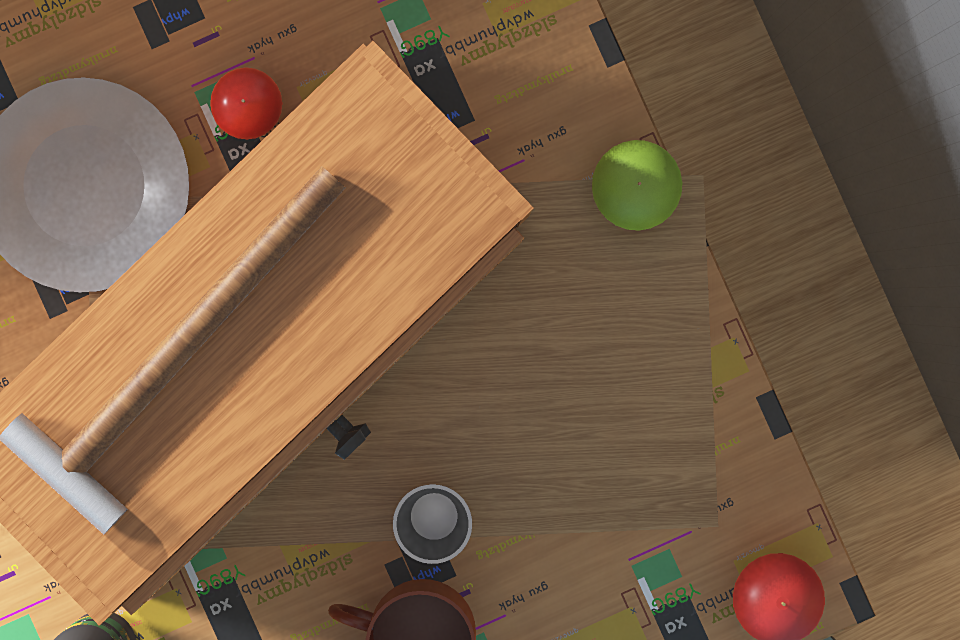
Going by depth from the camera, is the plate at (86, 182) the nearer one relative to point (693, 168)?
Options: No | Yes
Yes
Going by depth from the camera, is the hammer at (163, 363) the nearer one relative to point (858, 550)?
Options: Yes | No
Yes
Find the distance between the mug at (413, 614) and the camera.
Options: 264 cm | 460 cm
264 cm
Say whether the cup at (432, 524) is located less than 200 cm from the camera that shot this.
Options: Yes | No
No
